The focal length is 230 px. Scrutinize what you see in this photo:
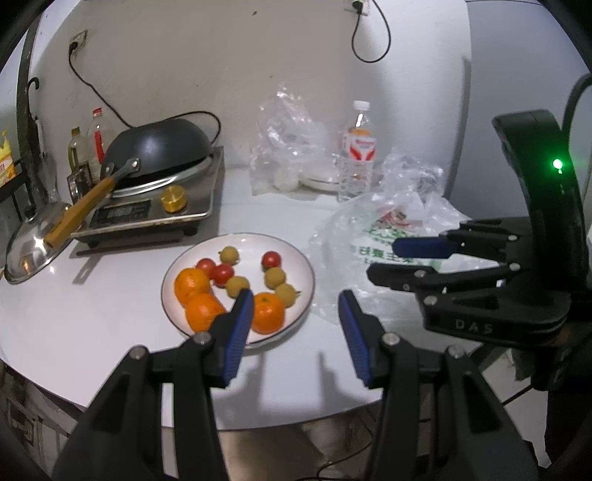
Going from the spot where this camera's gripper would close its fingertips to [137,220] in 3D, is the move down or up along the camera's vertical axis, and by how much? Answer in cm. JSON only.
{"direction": "up", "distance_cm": 6.3}

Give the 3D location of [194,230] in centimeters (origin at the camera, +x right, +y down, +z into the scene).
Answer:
(-17.3, -1.5, 36.6)

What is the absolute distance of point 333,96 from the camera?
626mm

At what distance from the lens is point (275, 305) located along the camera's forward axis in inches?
8.15

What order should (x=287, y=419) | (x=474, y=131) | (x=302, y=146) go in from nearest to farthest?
1. (x=287, y=419)
2. (x=302, y=146)
3. (x=474, y=131)

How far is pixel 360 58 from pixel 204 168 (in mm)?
628

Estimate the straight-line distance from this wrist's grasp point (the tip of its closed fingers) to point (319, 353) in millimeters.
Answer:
110

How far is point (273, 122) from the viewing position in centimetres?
43.2

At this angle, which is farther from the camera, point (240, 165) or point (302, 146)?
point (240, 165)

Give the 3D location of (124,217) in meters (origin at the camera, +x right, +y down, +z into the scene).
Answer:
(-0.268, -0.035, 0.283)

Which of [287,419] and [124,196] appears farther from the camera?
[124,196]

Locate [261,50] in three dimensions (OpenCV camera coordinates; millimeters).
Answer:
(-98, -567, 504)

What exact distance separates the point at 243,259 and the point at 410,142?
813 millimetres

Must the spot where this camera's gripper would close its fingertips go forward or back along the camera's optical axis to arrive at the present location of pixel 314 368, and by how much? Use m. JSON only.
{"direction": "forward", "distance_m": 0.059}

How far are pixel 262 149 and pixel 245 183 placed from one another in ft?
0.471

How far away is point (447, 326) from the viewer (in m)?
0.084

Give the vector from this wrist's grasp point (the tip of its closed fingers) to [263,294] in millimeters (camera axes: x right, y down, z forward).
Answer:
(-30, 19, 85)

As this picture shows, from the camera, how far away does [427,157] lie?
807 millimetres

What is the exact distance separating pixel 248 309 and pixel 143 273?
0.267 meters

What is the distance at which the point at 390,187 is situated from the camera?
0.397 m

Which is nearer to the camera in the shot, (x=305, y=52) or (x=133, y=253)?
(x=133, y=253)

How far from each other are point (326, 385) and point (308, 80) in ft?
2.465

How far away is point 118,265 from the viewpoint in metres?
0.287

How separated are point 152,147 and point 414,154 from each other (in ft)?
2.968

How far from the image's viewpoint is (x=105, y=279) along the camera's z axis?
25.8 centimetres

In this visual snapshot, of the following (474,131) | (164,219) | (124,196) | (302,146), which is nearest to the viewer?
(164,219)

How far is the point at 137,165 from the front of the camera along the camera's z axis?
34.4 centimetres
